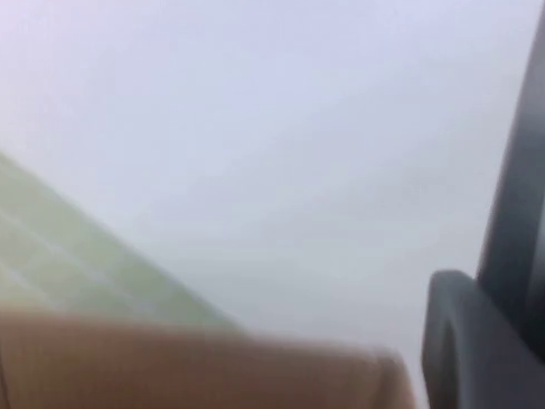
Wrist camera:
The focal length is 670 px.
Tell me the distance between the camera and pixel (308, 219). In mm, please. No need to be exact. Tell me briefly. Estimated at 411 millimeters.
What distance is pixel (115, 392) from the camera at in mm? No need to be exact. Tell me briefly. Somewhere near 329 millimeters.
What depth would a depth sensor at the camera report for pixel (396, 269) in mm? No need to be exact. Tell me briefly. Around 384 millimeters.
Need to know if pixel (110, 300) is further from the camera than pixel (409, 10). yes
